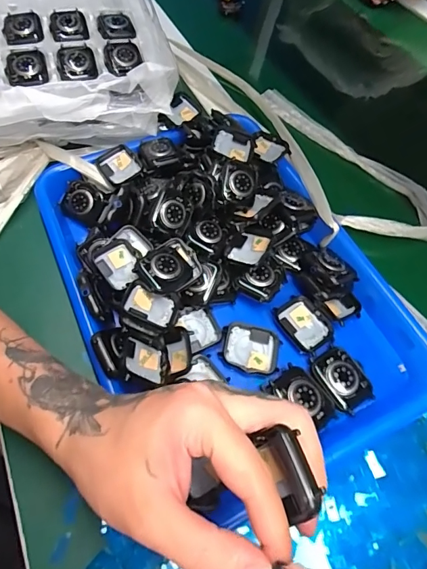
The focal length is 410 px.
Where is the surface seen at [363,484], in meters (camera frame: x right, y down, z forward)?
(0.105, 0.139, 0.334)

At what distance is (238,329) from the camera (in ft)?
1.195

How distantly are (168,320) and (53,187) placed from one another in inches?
7.17

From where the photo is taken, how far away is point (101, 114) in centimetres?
38.5

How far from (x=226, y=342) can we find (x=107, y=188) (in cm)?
18.3

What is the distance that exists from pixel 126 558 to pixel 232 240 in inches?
9.73

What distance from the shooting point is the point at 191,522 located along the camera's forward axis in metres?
0.197

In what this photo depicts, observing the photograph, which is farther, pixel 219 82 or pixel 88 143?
pixel 219 82

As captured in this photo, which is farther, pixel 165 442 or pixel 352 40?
pixel 352 40

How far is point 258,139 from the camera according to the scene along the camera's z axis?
423 mm

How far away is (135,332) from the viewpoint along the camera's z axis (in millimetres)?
329

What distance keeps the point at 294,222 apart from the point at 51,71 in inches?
11.06

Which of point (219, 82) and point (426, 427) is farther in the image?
point (219, 82)

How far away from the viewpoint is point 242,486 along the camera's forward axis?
19.8 centimetres

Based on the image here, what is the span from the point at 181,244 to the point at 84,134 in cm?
16.7

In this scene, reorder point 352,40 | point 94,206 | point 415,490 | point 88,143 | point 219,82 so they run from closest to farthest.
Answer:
point 415,490 < point 94,206 < point 88,143 < point 219,82 < point 352,40

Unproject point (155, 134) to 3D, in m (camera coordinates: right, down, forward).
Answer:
(-0.062, -0.160, 0.416)

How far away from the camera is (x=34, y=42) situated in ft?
1.218

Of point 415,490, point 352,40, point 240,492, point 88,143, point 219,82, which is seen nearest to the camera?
point 240,492

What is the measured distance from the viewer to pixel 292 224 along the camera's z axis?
1.252ft

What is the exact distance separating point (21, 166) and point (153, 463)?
0.314 meters

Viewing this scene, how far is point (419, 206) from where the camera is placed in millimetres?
456

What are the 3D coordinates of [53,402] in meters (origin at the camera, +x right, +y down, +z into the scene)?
(-0.091, 0.065, 0.238)
